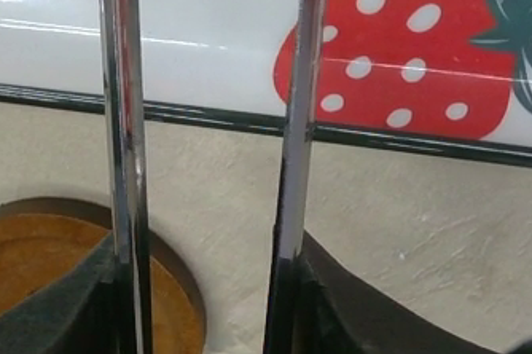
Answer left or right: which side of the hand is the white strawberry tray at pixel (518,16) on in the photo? right
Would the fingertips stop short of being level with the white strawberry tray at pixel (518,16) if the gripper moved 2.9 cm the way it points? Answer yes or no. yes
